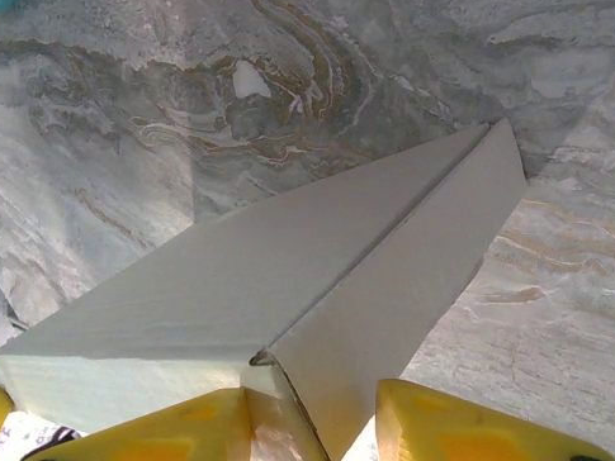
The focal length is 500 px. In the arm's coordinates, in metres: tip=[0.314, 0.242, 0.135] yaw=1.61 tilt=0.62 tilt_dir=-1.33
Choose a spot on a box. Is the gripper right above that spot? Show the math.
Box: at (269, 281)
Going straight down, the gripper lands at: (319, 400)
Error right in the picture ≈ -0.028 m
Error up in the picture ≈ 0.003 m
Picture right, in the arm's axes = (cos(yaw), sin(yaw)) = (cos(1.61), sin(1.61)) = (-0.039, 0.999)
Picture up, in the arm's axes = (-sin(yaw), cos(yaw)) = (-0.999, -0.039)
Move = error right × picture right + error up × picture up = -0.028 × (-0.039, 0.999) + 0.003 × (-0.999, -0.039) = (-0.002, -0.028) m
New position = tip + move = (0.314, 0.242) + (-0.002, -0.028) = (0.312, 0.214) m
Length of the move = √((-0.002)² + (-0.028)²) = 0.028 m
Lined up (within 0.02 m)? 0.028 ≥ 0.02, so no
